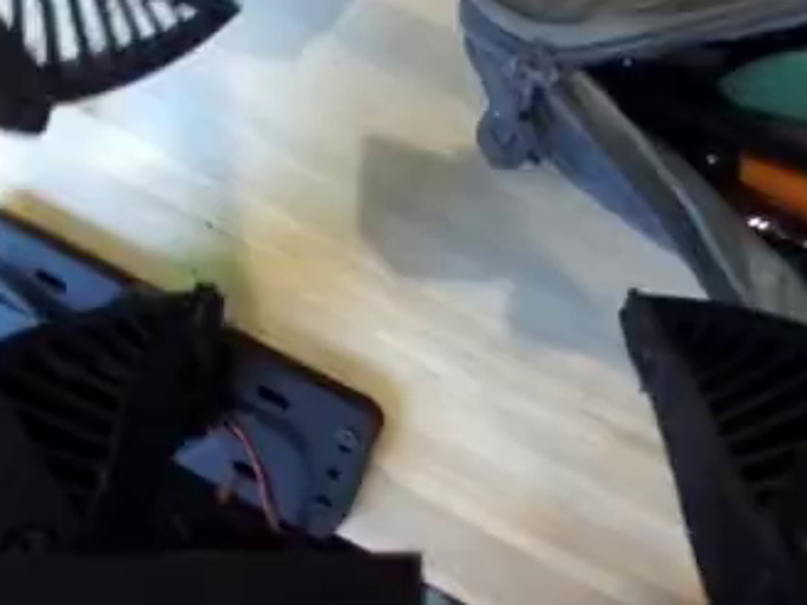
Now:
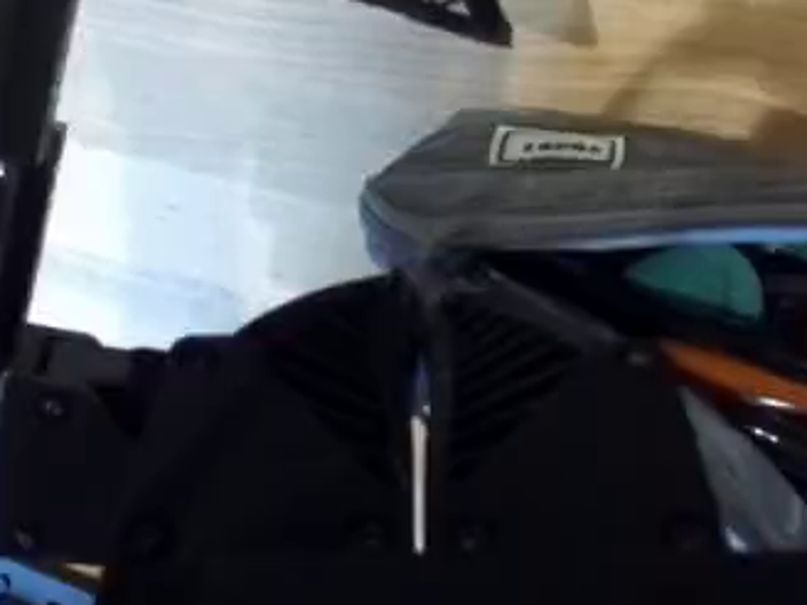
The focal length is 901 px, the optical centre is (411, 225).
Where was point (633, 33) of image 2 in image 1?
out of view
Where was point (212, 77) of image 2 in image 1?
out of view
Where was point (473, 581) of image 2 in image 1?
on the gripper
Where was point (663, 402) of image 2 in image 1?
on the gripper
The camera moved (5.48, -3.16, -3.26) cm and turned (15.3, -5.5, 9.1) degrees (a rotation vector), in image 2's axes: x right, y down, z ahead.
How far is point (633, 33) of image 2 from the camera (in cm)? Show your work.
Match in image 1: out of view, so can't triangulate
Depth by eye ~ 29.7 cm
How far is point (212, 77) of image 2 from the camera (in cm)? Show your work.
Match in image 1: out of view, so can't triangulate
Depth by eye ~ 35.8 cm
